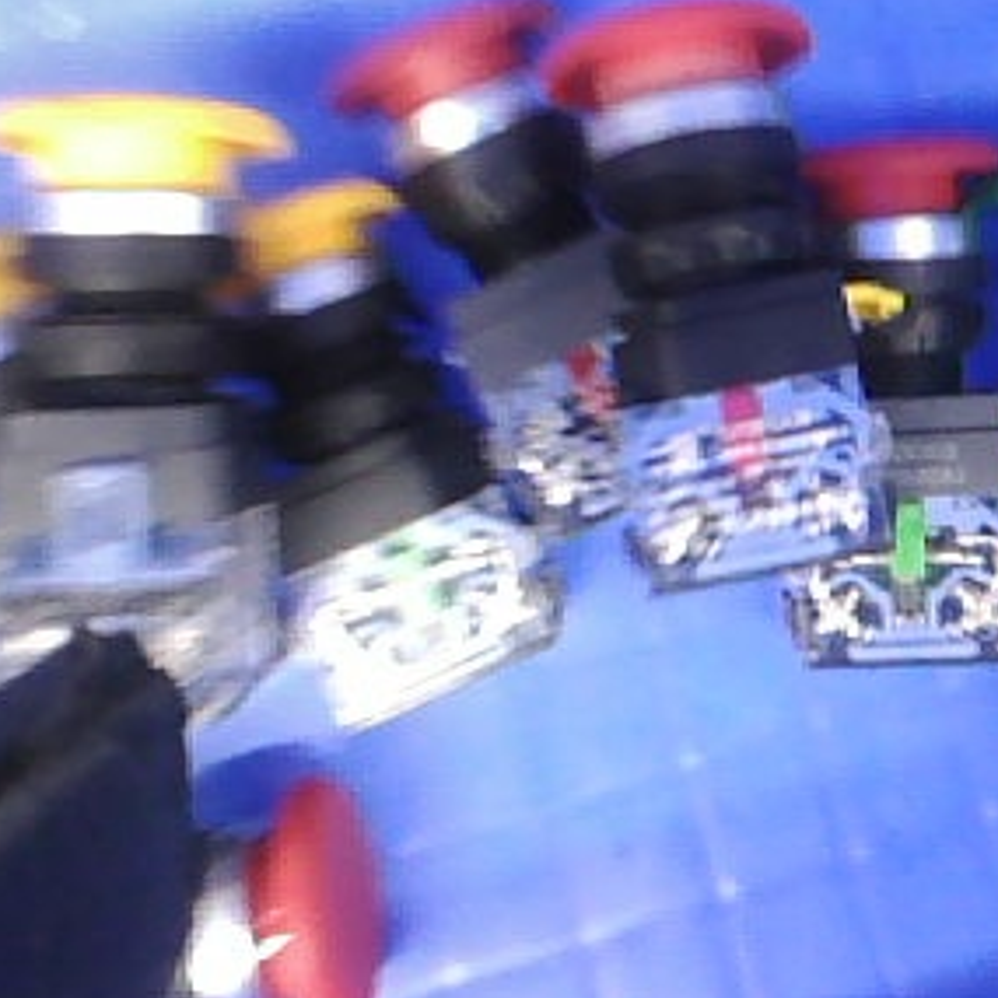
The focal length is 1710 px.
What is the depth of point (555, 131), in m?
0.253
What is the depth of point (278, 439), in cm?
25.0
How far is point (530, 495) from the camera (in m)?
0.251
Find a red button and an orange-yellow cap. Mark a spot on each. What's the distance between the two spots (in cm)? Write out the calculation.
Red button: pixel (688, 40), depth ≈ 23.0 cm
Orange-yellow cap: pixel (166, 145), depth ≈ 21.7 cm
Difference across the image ≈ 6.8 cm
Depth difference = 23.0 − 21.7 = 1.3 cm
Straight-line distance = √(difference across the image² + depth difference²) = √(6.8² + 1.3²) = 6.9 cm
